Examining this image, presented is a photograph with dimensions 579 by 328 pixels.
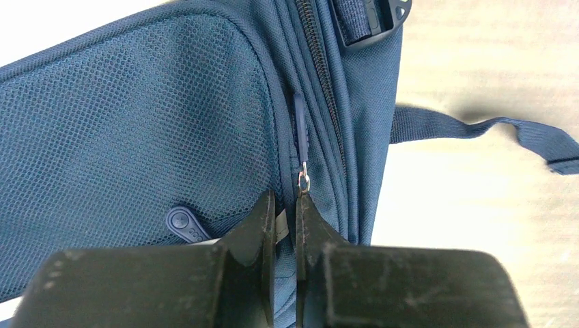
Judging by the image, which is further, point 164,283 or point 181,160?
point 181,160

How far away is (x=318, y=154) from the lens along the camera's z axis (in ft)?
0.460

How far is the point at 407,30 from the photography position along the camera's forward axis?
174mm

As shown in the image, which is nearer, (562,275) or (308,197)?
(308,197)

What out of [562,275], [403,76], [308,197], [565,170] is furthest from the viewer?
[562,275]

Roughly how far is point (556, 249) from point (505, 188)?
6.9 centimetres

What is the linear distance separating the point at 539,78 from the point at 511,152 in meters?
0.049

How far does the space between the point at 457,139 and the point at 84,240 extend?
9.01 inches

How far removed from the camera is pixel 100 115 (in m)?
0.136

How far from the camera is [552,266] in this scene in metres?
0.223

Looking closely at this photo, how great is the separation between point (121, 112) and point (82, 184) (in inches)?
1.66

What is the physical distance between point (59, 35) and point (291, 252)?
0.179 metres

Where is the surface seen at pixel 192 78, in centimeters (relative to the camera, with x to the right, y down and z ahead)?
(-4.3, -3.8, 12.9)

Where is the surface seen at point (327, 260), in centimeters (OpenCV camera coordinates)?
(0.5, 1.3, 3.9)

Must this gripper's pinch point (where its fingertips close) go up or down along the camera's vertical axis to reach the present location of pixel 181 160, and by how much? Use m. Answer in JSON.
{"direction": "up", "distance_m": 0.020}

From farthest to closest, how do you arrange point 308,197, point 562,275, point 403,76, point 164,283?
point 562,275 → point 403,76 → point 308,197 → point 164,283

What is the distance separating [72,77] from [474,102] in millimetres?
224

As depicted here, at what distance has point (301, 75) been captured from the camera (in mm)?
133

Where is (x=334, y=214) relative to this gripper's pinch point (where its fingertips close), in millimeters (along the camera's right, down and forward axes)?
(26, 7, 0)

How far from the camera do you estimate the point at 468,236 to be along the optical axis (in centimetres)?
21.3

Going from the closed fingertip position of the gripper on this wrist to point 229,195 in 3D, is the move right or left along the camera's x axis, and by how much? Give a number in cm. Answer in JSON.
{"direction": "left", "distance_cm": 2.5}

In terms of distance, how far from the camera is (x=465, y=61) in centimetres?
18.0

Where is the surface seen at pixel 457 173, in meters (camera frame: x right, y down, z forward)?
(0.115, 0.006, 0.200)

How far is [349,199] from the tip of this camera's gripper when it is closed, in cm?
3.4

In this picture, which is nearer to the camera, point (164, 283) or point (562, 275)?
point (164, 283)

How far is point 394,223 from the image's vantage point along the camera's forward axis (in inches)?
8.18

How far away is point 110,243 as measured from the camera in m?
0.152
